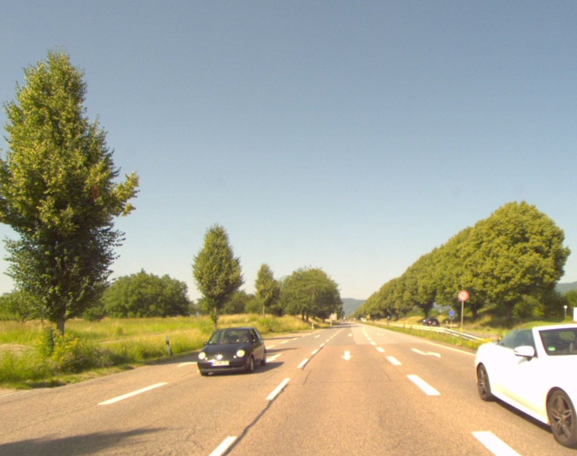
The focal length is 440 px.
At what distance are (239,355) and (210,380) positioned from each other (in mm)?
1171

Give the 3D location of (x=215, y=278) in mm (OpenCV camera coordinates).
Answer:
(-5687, 4270, 36575)

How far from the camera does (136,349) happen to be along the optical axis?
71.3ft

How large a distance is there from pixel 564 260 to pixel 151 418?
5668 centimetres

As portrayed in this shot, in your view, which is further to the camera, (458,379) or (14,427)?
(458,379)

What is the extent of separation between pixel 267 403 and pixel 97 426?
3.03m

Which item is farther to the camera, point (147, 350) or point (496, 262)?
point (496, 262)

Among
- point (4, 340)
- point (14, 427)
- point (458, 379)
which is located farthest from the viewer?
point (4, 340)

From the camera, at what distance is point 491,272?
5067 cm

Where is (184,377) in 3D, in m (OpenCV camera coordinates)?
(-3.27, 4.77, 13.88)

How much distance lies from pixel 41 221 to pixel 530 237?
51.7 m

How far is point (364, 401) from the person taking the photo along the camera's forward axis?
8.06 meters

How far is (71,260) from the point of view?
1680cm

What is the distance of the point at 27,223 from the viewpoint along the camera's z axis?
54.6 feet

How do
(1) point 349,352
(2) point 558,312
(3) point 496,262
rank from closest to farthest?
1. (1) point 349,352
2. (3) point 496,262
3. (2) point 558,312

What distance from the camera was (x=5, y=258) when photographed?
55.9 feet

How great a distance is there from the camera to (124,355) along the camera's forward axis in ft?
64.3

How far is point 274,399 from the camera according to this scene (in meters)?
8.96

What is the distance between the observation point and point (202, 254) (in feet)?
125

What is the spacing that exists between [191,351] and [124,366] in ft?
31.9

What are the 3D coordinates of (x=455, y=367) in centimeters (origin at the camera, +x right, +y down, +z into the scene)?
(529, 431, 1270)

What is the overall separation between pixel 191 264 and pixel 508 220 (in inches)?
1548

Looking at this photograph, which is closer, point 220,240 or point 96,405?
point 96,405
